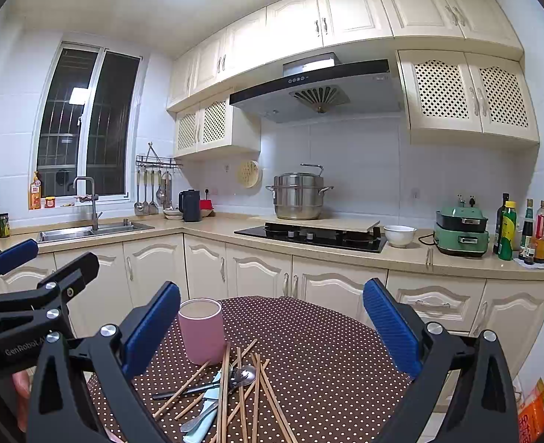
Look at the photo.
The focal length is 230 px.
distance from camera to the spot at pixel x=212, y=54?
1310 millimeters.

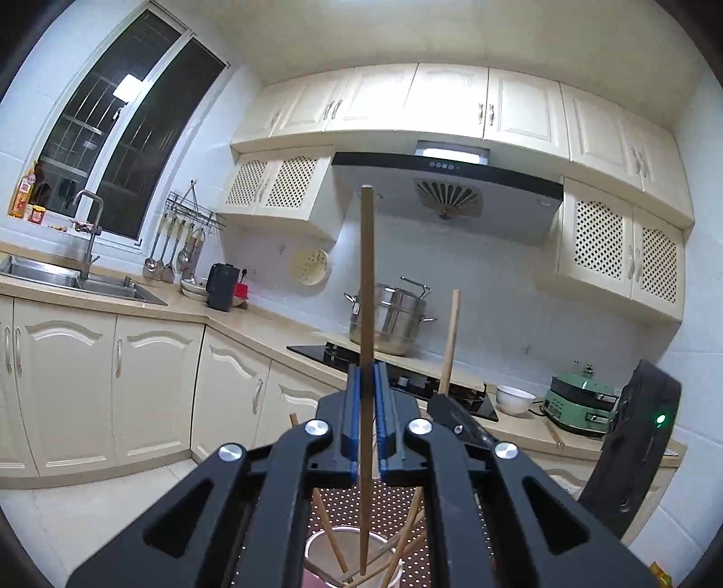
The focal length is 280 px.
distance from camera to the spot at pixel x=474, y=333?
1188 millimeters.

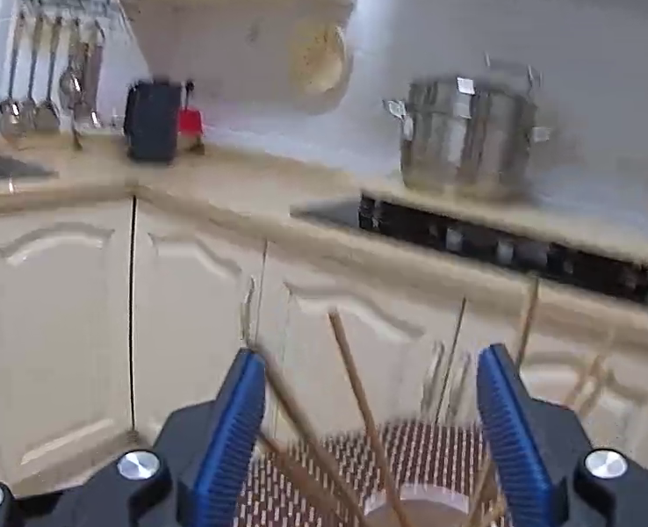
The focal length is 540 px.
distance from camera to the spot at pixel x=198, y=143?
1746 millimeters.

